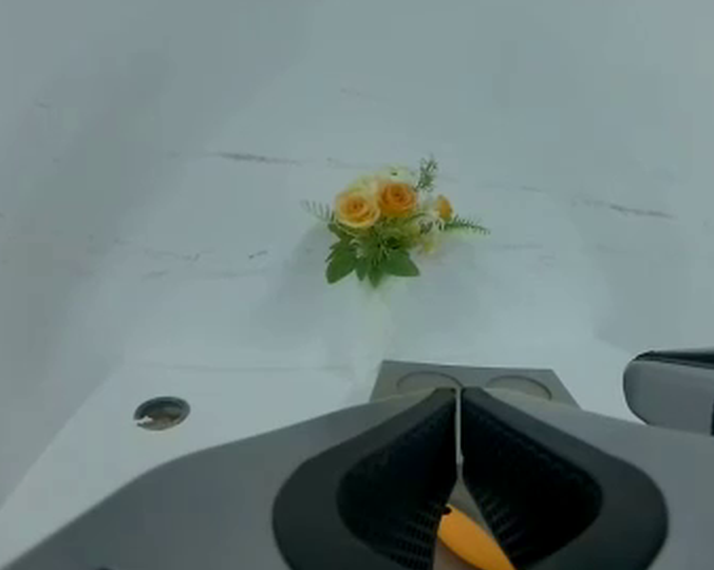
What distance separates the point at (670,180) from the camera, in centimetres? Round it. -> 52 centimetres
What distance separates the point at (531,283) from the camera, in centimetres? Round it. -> 52 centimetres
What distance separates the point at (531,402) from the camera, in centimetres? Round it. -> 9 centimetres
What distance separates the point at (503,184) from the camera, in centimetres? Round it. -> 47 centimetres
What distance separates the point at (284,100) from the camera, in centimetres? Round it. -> 40 centimetres
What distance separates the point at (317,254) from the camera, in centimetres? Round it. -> 45 centimetres
